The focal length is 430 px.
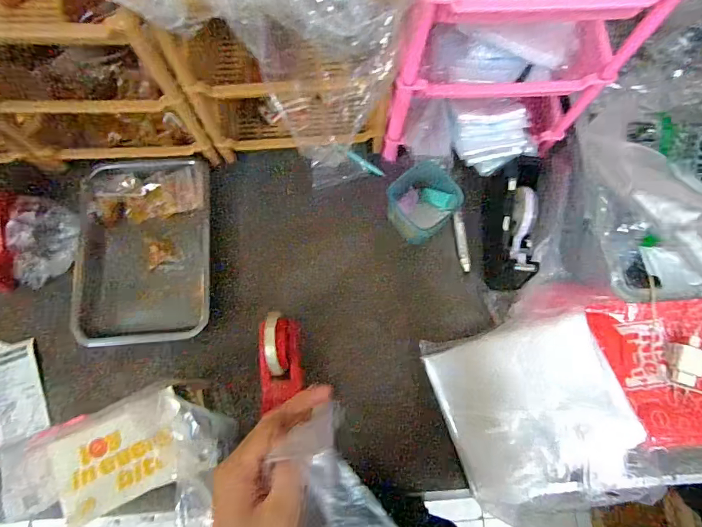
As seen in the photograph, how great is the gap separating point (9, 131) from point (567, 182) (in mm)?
879

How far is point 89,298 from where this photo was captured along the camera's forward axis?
0.681 metres

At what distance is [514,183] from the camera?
0.678 metres

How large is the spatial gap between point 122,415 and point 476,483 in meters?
0.508

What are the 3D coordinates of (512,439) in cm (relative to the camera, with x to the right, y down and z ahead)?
(24.2, 26.4, 62.7)

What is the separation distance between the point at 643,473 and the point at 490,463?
0.785 ft

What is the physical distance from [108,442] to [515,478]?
566mm

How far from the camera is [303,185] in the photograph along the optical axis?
77.5cm

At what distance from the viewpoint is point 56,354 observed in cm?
69.1

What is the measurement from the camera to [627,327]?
2.268 ft

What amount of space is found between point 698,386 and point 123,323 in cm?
94.2

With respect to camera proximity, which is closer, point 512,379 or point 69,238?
point 512,379

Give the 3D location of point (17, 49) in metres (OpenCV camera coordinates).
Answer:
(-0.448, -0.287, 0.583)

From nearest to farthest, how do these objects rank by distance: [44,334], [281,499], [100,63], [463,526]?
[281,499]
[100,63]
[44,334]
[463,526]

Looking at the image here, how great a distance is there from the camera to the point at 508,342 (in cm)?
64.5

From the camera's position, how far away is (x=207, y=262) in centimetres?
70.0

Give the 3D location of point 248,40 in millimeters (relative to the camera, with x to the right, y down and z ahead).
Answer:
(-94, -205, 401)

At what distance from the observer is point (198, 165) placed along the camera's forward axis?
73.6 cm

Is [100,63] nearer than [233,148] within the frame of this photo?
Yes

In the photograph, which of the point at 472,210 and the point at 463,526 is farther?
the point at 463,526

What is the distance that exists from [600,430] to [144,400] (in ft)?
2.153

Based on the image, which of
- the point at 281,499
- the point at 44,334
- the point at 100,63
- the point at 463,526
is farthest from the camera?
the point at 463,526

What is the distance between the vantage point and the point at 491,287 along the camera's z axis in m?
0.722
